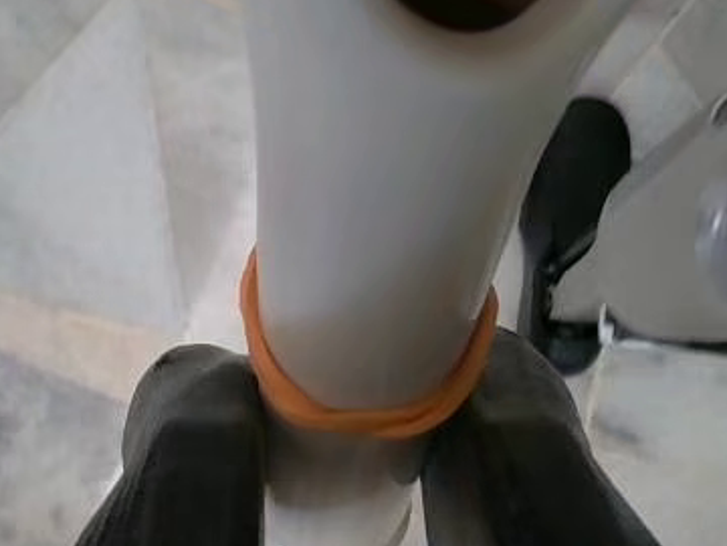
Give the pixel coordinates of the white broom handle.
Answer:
[368,195]

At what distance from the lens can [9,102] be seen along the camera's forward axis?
0.687m

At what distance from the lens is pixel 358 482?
8.6 cm

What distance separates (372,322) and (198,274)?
639mm

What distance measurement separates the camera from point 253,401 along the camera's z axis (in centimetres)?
7.7

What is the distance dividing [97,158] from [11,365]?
21.1cm

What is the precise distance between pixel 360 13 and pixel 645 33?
61.4 cm

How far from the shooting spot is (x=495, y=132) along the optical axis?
0.065 meters

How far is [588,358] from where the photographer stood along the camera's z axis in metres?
0.636

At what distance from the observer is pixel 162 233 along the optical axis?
68.9cm

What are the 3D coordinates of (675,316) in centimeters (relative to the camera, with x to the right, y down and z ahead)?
(12.4, 1.8, 34.4)

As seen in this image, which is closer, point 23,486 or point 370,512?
point 370,512

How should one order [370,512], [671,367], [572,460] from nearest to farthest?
[572,460], [370,512], [671,367]

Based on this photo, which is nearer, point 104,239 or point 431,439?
point 431,439

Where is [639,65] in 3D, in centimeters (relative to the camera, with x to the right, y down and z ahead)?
(19.9, -14.9, 63.4)

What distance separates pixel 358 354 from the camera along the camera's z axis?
7.1 cm

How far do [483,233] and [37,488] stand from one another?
0.781m

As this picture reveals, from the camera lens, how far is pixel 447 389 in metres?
0.078
